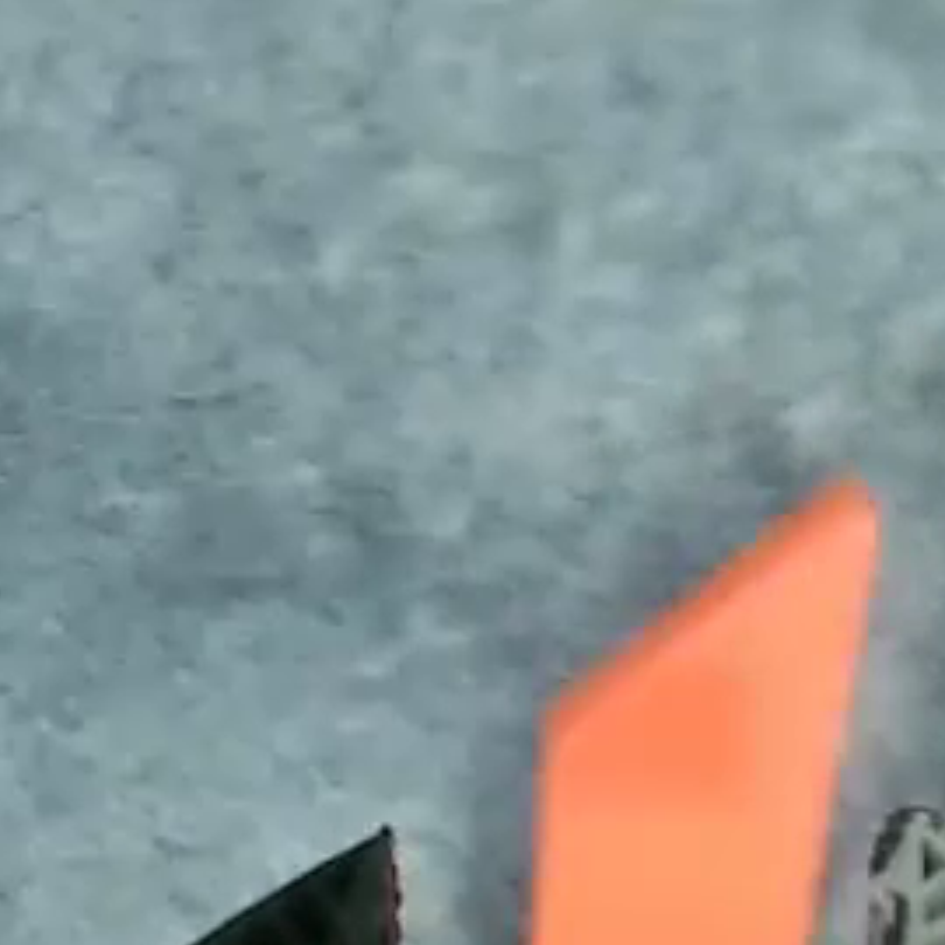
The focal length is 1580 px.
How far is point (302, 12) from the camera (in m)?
0.122
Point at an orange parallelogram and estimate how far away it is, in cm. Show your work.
Pixel: (705, 806)
Edge pixels: (535, 791), (828, 842)
Size in the image = sqrt((828 - 535)**2 + (842 - 791)**2) = 297 px
Actual size ~ 2.7 cm
Depth = focal length * actual size / size in the image = 1580 * 2.7 / 297 = 14.4 cm
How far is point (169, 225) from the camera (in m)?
0.129
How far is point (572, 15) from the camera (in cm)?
12.1
